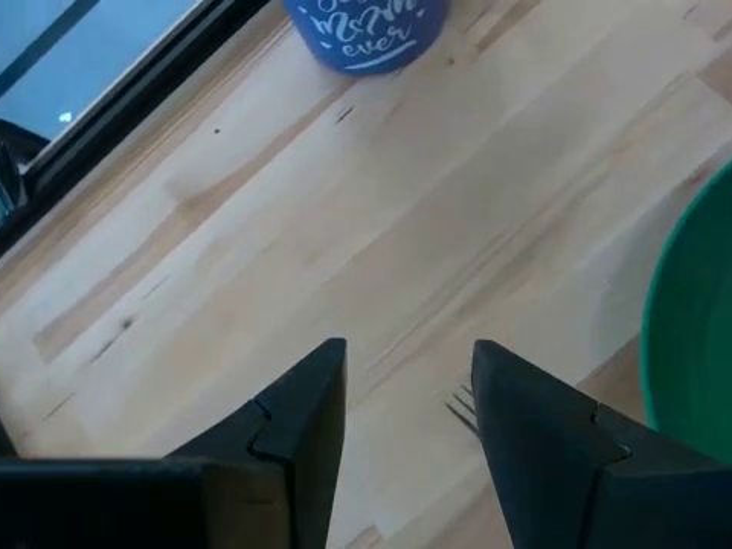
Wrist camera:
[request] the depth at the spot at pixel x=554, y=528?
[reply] 70 mm
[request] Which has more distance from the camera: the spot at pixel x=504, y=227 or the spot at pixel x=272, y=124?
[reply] the spot at pixel x=272, y=124
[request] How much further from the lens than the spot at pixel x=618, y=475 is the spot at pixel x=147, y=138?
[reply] 299 mm
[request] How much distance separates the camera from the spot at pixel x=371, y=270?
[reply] 301 mm
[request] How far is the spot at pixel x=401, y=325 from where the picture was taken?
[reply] 291 mm
